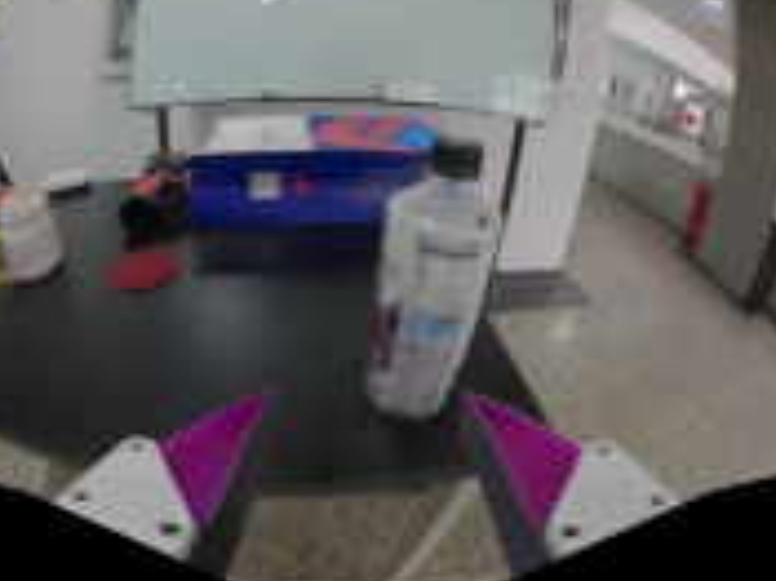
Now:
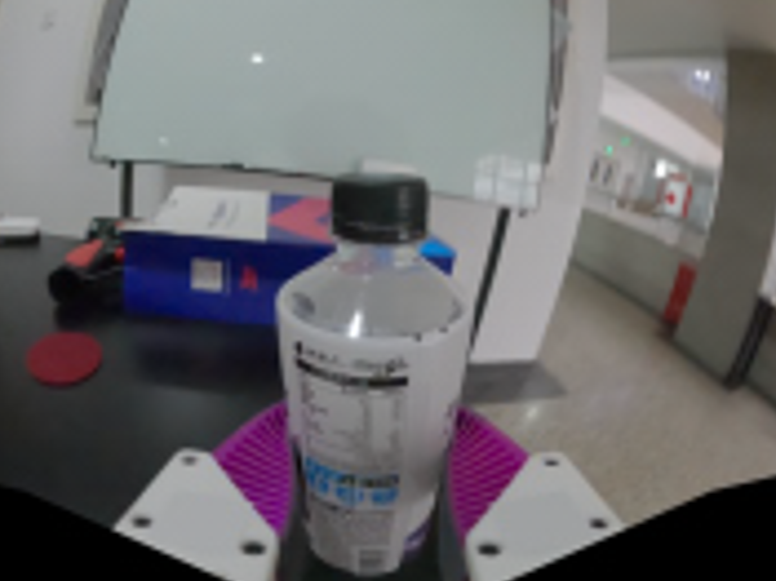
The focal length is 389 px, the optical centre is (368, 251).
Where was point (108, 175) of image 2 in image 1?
[144, 121]
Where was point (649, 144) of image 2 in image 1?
[666, 64]
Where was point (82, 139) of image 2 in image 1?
[111, 94]
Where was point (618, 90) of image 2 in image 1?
[631, 11]
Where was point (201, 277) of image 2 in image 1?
[259, 187]
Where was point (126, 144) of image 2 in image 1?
[159, 91]
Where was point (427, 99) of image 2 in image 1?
[440, 24]
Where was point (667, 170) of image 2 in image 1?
[685, 92]
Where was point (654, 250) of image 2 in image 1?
[673, 168]
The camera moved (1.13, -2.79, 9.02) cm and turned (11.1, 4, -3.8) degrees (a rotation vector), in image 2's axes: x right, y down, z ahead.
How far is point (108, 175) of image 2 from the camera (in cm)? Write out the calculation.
Same point in image 1: (144, 121)
Lens distortion: too large to triangulate
Estimated depth ~ 119.3 cm
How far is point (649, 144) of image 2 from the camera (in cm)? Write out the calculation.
Same point in image 1: (666, 64)
Lens distortion: too large to triangulate
Estimated depth ~ 375.0 cm
